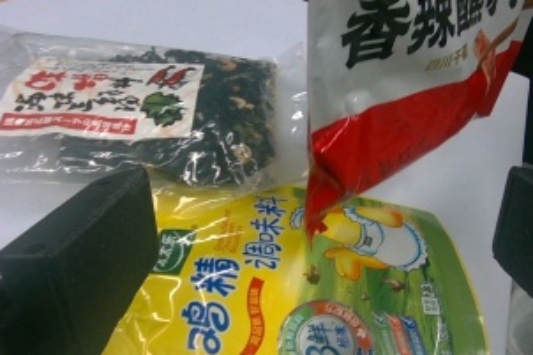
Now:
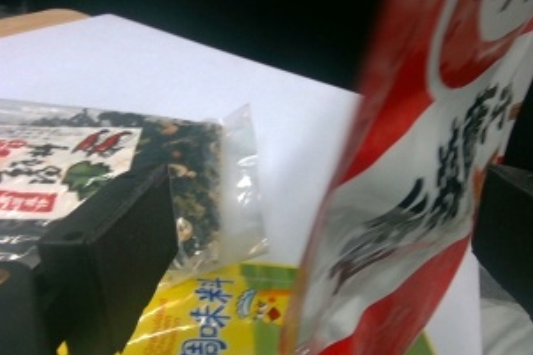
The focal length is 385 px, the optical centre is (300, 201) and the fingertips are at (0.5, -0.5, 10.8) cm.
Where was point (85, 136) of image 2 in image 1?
[156, 71]
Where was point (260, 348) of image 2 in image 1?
[309, 253]
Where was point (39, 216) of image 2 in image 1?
[125, 137]
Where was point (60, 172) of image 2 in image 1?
[138, 101]
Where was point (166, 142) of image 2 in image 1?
[227, 77]
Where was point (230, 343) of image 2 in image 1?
[284, 247]
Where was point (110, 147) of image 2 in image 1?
[178, 81]
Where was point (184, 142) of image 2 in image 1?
[242, 77]
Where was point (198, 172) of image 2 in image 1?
[255, 105]
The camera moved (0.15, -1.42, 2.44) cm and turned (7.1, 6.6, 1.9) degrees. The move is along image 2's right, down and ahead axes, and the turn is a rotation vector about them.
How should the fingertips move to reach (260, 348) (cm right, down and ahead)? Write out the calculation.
Match in image 1: (309, 253)
Lens distortion: small
Without the rotation = (309, 253) rotated by (-7.1, -6.6, -1.9) degrees = (267, 303)
Disparity in y = 303 - 348 = -45 px
Pixels from centre = 303 - 201 = 102 px
Depth = (focal length * move down - pixels from centre * move ahead) / disparity = (385 * (-1.42) - 102 * 2.44) / (-45) = (-546.7 - 248.88) / (-45) = -795.58 / (-45) = 17.7 cm
Right of the camera = (x - centre x) * depth / focal length = (260 - 300) * 17.7 / 385 = -1.8 cm
Down from the camera = (y - centre y) * depth / focal length = (348 - 201) * 17.7 / 385 = 6.8 cm
From the fingertips = (right, down, depth) - fingertips = (-1.8, 6.8, 17.7) - (0.5, -0.5, 10.8) = (-2.3, 7.3, 6.9) cm
Between the fingers? no
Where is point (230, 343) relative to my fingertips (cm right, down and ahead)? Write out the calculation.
Match in image 1: (284, 247)
Lens distortion: small
Without the rotation = (284, 247) rotated by (-7.1, -6.6, -1.9) degrees = (241, 299)
Disparity in y = 299 - 343 = -44 px
Pixels from centre = 299 - 201 = 98 px
Depth = (focal length * move down - pixels from centre * move ahead) / disparity = (385 * (-1.42) - 98 * 2.44) / (-44) = (-546.7 - 239.12) / (-44) = -785.82 / (-44) = 17.9 cm
Right of the camera = (x - centre x) * depth / focal length = (230 - 300) * 17.9 / 385 = -3.3 cm
Down from the camera = (y - centre y) * depth / focal length = (343 - 201) * 17.9 / 385 = 6.6 cm
From the fingertips = (right, down, depth) - fingertips = (-3.3, 6.6, 17.9) - (0.5, -0.5, 10.8) = (-3.8, 7.1, 7.1) cm
Between the fingers? no
